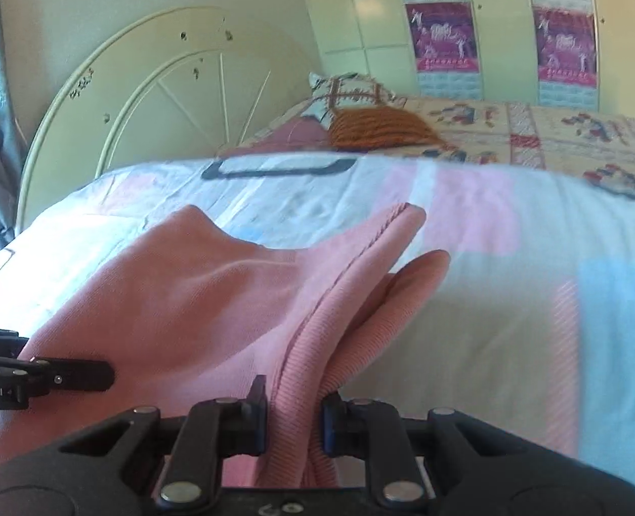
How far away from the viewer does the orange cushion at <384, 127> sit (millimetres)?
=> I'd estimate 1242 mm.
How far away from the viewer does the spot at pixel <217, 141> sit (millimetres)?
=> I'd estimate 1432 mm.
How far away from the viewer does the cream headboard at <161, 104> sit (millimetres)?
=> I'd estimate 1150 mm.
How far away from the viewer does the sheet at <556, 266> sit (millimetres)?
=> I'd estimate 282 mm.
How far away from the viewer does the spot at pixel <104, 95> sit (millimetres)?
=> I'd estimate 945 mm.
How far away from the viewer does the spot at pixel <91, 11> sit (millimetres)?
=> I'd estimate 876 mm.
